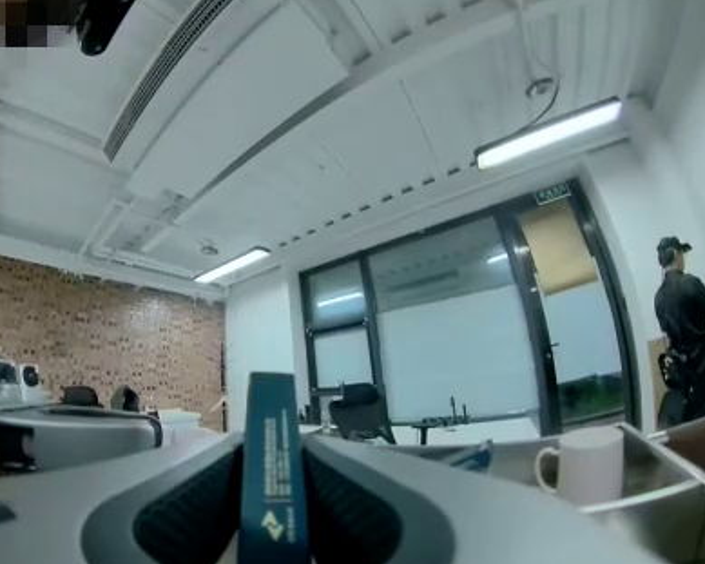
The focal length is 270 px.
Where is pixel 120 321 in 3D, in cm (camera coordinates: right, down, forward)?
(-296.3, 50.4, 270.2)

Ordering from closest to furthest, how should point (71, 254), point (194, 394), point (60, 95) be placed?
point (60, 95) < point (71, 254) < point (194, 394)

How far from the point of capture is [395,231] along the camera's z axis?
3212 mm

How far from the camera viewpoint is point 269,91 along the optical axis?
4.086 feet

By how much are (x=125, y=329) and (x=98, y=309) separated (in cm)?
45.1

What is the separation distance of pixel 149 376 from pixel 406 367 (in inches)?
129.88

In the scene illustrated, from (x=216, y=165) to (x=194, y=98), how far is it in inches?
21.39

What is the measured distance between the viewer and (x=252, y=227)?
297.5 centimetres

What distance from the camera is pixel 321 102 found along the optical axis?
155.6 cm

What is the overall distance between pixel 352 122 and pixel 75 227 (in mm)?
2930

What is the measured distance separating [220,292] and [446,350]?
3446 mm

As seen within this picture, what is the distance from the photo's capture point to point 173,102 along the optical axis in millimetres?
1137

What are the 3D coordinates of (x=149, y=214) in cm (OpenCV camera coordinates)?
(-197.1, -71.4, 220.6)

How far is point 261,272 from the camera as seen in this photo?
397.7 cm

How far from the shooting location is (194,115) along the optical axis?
1221mm

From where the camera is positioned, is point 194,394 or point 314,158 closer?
point 314,158

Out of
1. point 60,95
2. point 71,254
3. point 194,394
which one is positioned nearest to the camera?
point 60,95

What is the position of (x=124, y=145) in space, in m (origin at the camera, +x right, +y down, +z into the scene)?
(-1.347, -0.892, 1.224)

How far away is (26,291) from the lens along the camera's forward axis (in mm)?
1714

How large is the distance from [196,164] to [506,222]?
2905mm

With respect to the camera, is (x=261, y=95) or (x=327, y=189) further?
(x=327, y=189)

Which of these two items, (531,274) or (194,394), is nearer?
(531,274)

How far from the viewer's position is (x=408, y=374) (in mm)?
2969
